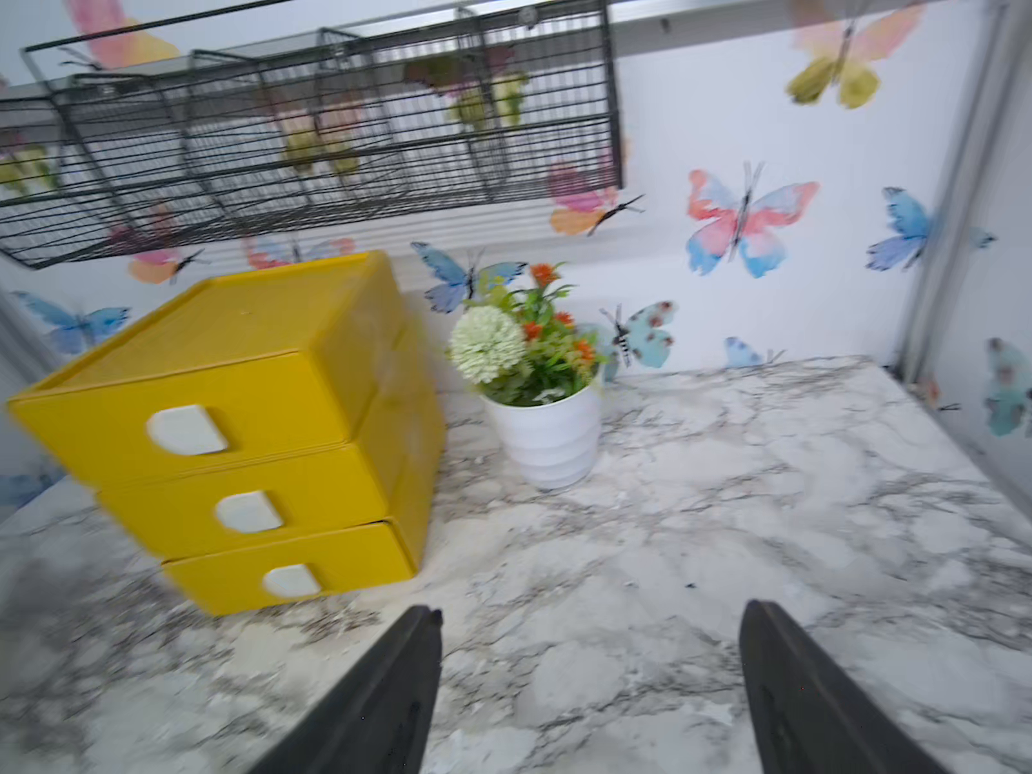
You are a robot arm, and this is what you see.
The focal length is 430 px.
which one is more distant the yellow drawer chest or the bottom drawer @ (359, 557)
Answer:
The bottom drawer
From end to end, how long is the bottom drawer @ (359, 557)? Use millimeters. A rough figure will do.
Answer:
Around 182mm
